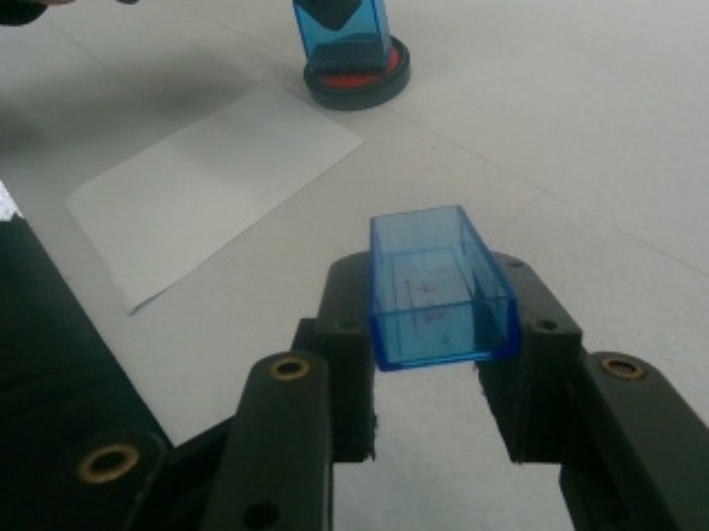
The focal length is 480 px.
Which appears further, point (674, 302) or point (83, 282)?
point (83, 282)

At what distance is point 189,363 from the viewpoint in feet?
0.710

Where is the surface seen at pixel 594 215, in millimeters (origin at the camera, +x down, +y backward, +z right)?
(-23, -219, 113)

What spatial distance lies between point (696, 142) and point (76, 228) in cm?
33.8

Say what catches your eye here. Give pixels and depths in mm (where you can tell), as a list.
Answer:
- paper (211,169): 291 mm
- blue see-through cap (430,290)
- stamp (344,32): 276 mm

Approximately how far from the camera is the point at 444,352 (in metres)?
0.078

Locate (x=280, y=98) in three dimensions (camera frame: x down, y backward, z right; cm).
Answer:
(-11.0, -31.9, -4.8)

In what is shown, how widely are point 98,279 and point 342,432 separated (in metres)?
0.221

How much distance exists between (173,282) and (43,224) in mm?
107

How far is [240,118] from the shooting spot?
1.036ft

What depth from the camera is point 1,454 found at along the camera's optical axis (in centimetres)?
20.3

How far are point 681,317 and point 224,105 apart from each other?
0.952ft

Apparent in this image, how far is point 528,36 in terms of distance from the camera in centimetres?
31.1

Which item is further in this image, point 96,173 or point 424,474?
point 96,173

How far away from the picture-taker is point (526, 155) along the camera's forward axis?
249mm

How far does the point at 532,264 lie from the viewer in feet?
0.691

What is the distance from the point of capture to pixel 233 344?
218mm

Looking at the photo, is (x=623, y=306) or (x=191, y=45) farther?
(x=191, y=45)
